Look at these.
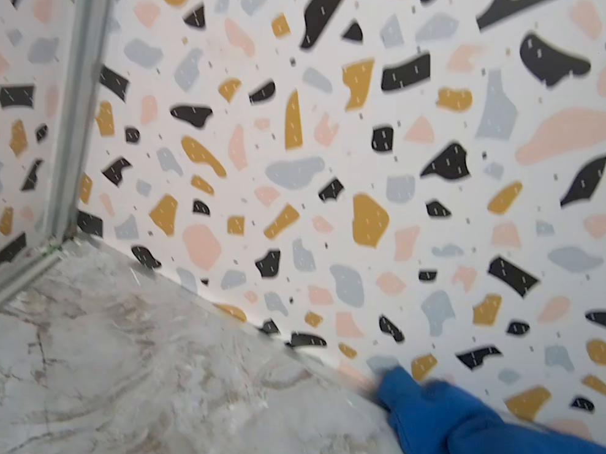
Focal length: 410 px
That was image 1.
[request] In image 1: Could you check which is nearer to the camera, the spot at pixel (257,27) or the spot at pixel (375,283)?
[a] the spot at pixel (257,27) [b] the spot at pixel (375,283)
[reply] [a]
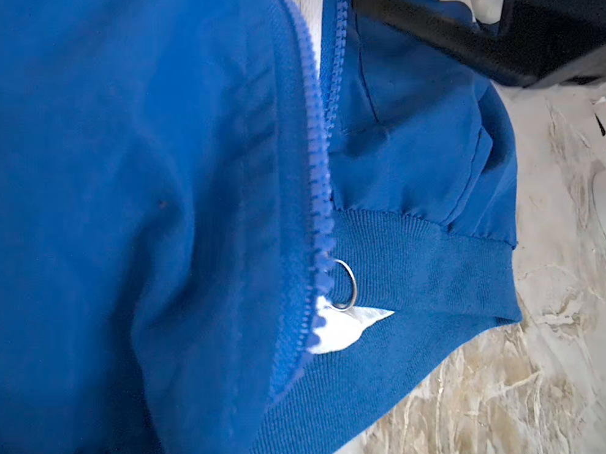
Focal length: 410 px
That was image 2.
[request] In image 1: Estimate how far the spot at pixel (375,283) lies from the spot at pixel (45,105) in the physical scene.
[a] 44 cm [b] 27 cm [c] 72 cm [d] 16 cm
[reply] [a]
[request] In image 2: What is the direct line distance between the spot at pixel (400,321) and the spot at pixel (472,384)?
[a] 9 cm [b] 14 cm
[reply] [a]
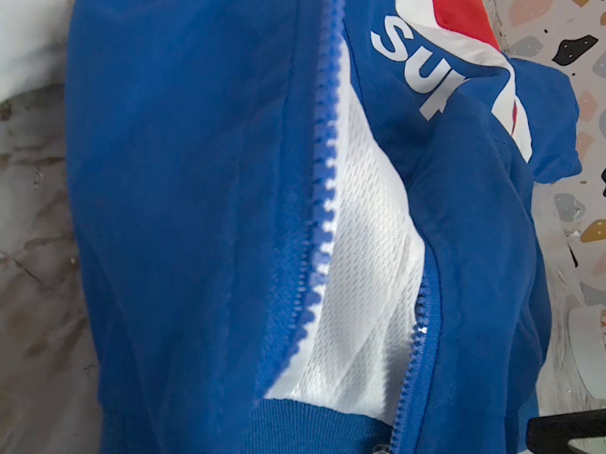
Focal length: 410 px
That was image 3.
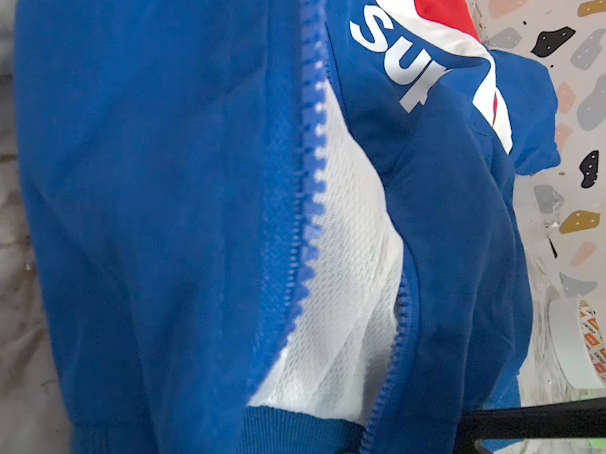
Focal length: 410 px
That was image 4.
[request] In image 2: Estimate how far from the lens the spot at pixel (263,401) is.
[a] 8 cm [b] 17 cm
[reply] [a]
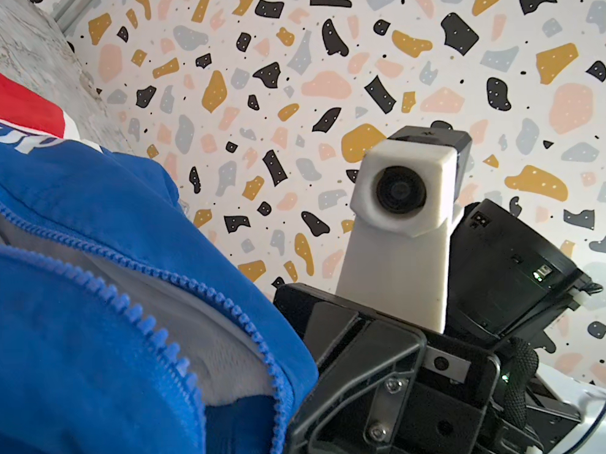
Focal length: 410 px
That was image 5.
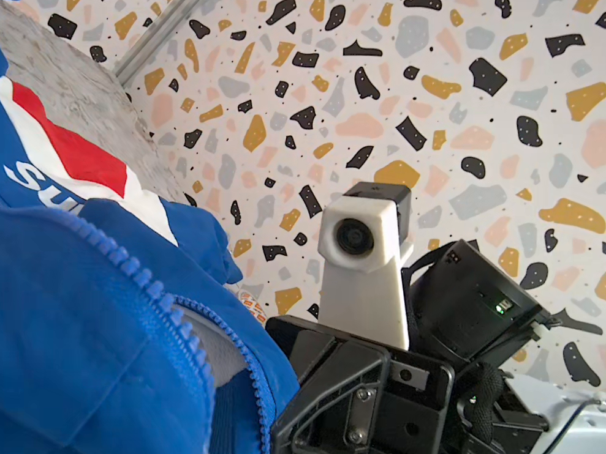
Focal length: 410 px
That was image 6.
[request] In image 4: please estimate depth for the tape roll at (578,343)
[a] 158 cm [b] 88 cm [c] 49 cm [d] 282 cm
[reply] [c]
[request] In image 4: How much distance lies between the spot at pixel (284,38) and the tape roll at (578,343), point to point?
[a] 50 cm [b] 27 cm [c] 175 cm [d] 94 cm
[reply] [a]
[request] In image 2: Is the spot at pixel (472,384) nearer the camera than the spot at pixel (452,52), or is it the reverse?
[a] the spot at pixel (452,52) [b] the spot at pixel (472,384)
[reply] [a]
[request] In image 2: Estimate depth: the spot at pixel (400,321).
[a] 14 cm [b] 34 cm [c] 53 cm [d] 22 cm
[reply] [d]
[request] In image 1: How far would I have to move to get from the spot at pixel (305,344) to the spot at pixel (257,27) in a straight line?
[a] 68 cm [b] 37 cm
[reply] [b]
